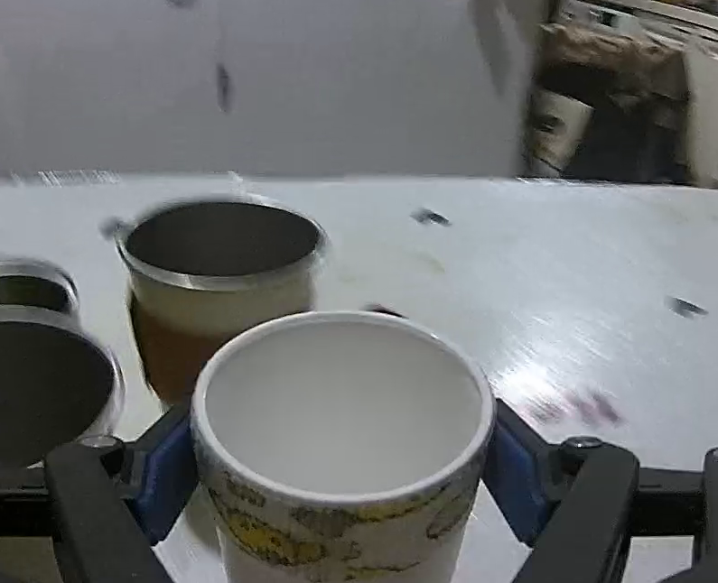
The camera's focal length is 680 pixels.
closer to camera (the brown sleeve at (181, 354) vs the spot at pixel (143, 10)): The brown sleeve at (181, 354)
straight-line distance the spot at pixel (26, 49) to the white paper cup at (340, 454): 114.5 centimetres
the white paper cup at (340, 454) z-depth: 14.5 centimetres
